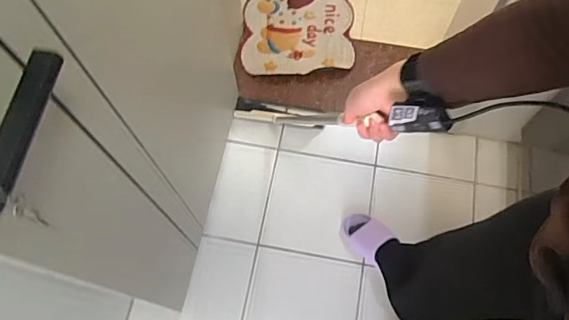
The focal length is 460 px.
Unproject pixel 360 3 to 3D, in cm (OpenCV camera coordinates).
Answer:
(26.8, -54.8, 158.1)

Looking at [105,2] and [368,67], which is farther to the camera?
[105,2]

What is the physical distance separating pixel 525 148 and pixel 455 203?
0.270 meters

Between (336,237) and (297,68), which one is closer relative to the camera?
(336,237)

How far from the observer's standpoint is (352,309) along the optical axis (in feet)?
4.190

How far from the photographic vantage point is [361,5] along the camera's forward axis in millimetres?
1581

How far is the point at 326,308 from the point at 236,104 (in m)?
0.673

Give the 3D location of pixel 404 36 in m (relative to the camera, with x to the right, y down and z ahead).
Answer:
(0.405, -0.417, 1.526)

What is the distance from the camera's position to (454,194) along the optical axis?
134.1 centimetres

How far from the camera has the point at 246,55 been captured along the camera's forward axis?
1.509 meters

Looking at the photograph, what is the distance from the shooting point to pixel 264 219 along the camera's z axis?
1.352 m

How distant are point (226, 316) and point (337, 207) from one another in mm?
435

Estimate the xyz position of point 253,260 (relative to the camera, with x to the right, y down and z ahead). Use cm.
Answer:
(-8.9, 28.4, 130.6)

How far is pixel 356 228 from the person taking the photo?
130.2 centimetres

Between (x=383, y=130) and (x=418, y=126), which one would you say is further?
(x=383, y=130)

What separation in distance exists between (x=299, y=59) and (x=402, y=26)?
0.370 meters

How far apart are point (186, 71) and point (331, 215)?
2.052 ft

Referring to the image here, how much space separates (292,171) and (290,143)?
9.0 cm

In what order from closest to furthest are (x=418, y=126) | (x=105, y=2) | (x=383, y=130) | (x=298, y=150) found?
1. (x=418, y=126)
2. (x=383, y=130)
3. (x=298, y=150)
4. (x=105, y=2)

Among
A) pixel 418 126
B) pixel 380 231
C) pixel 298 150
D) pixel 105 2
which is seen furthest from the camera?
pixel 105 2

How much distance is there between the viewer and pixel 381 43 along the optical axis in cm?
152.7

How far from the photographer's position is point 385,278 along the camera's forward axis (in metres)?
1.234

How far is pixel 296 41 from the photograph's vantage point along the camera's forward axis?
1.542m
